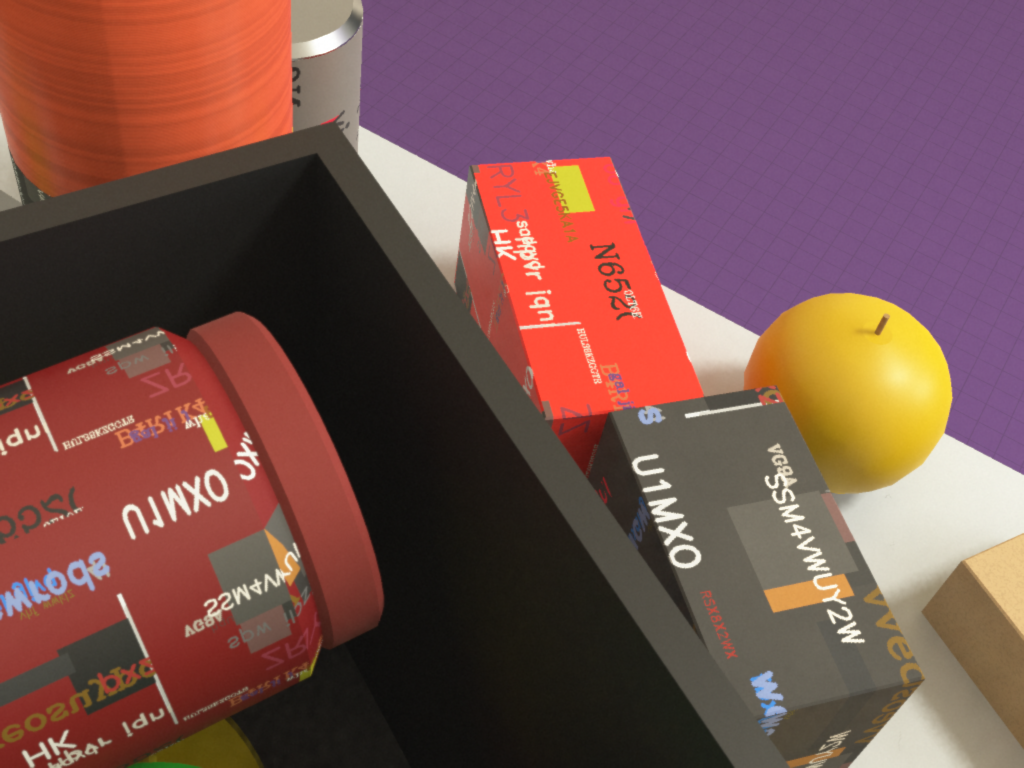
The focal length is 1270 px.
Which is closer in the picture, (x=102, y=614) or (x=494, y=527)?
(x=102, y=614)

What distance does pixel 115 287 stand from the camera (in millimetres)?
308

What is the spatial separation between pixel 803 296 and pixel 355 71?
48.04 inches

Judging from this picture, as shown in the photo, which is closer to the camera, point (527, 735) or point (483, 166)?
point (527, 735)

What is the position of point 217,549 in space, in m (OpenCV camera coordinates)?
(-0.057, 0.032, 0.244)

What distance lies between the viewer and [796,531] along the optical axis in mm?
431

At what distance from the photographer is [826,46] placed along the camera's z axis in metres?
2.008

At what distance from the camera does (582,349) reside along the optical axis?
1.558ft

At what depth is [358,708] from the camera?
451mm

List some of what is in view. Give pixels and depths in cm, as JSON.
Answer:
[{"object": "box", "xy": [569, 295], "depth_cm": 49.1}]

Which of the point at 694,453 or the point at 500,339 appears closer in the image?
the point at 694,453

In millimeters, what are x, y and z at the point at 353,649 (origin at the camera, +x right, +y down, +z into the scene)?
(-57, 96, 457)

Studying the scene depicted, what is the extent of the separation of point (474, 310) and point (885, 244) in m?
1.311

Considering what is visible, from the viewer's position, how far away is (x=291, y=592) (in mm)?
253

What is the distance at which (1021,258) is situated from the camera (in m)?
1.756

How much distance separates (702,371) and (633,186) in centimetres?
120.7

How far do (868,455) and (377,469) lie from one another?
0.729ft

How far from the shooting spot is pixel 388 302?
0.301 meters
